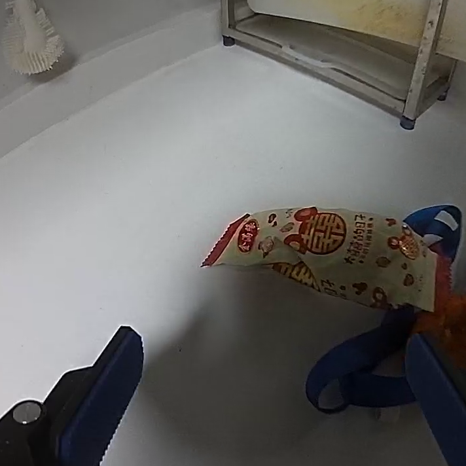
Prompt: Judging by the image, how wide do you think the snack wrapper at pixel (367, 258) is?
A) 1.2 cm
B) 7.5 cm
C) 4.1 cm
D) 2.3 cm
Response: C)

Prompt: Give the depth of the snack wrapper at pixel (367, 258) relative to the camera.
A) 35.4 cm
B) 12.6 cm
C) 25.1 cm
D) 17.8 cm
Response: D)

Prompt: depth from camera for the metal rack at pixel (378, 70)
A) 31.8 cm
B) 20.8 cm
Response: A)

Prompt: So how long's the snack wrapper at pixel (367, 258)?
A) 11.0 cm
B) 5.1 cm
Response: A)

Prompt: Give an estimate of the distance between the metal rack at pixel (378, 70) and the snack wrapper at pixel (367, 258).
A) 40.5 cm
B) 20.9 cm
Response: B)

